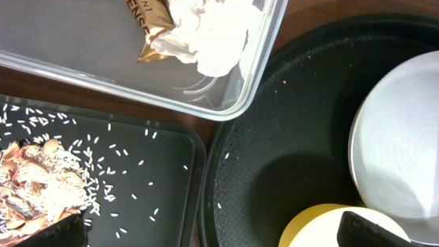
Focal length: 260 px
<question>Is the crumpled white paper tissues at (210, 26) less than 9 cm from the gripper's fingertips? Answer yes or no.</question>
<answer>no</answer>
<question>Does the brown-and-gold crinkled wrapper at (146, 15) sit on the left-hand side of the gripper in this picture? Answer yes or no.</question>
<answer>yes</answer>
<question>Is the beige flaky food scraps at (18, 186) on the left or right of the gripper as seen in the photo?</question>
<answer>left</answer>
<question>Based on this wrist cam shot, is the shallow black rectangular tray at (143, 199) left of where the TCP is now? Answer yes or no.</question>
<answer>yes</answer>
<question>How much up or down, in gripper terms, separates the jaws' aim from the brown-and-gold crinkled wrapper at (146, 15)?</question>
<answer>up by 6.7 cm</answer>
